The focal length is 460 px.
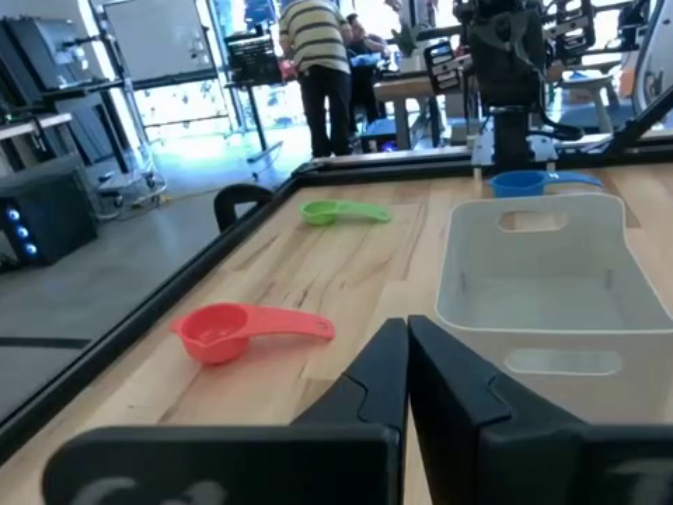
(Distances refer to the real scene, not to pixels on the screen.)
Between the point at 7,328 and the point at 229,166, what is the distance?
253.8 cm

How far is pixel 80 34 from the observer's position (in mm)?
4564

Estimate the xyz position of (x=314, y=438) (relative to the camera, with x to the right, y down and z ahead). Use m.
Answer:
(-0.002, 0.014, 0.035)

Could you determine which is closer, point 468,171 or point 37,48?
point 468,171

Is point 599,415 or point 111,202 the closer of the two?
point 599,415

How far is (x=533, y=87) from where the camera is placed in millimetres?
565

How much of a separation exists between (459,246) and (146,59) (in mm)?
5007

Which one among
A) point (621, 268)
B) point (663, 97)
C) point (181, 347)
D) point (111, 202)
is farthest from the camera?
point (111, 202)

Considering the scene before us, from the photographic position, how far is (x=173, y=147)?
17.556 ft

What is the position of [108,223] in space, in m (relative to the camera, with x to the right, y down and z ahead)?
(-2.055, -0.259, 4.203)

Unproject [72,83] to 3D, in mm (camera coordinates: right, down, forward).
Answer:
(-2521, -1614, 4455)

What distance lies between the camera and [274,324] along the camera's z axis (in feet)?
1.34

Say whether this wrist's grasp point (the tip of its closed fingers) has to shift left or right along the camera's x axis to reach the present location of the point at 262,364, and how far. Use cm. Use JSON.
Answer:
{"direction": "left", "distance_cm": 7.9}

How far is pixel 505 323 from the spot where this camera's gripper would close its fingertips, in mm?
299

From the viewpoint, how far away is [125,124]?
471.0cm

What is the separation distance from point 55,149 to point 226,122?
1.66 m

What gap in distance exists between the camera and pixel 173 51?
14.878ft

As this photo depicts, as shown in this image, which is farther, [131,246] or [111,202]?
[111,202]

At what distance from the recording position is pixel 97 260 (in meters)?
3.38

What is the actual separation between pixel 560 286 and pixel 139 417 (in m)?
0.38

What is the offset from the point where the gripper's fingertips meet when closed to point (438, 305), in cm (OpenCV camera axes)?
(4.8, 1.3, 17.3)

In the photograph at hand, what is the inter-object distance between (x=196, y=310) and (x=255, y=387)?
10.5 cm

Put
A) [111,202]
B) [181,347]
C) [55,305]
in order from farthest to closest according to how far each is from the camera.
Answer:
[111,202] > [55,305] > [181,347]

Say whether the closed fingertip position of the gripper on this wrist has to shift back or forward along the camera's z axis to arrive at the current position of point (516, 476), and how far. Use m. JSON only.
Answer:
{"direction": "back", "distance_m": 0.062}

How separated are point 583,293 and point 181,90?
16.870ft

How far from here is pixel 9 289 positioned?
3162 millimetres

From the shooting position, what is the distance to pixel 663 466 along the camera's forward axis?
3.4 cm
